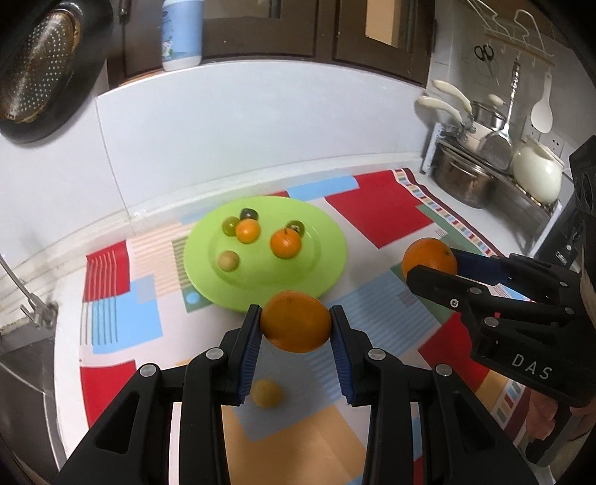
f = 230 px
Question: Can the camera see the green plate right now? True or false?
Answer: true

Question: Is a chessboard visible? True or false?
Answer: false

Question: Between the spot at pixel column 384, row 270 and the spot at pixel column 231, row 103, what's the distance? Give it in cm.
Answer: 32.3

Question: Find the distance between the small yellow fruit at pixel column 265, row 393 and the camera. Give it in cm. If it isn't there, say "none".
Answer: 16.8

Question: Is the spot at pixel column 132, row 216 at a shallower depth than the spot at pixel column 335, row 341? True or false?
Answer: false

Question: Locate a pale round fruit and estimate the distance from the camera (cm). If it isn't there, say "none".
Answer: column 228, row 260, 26.9 cm

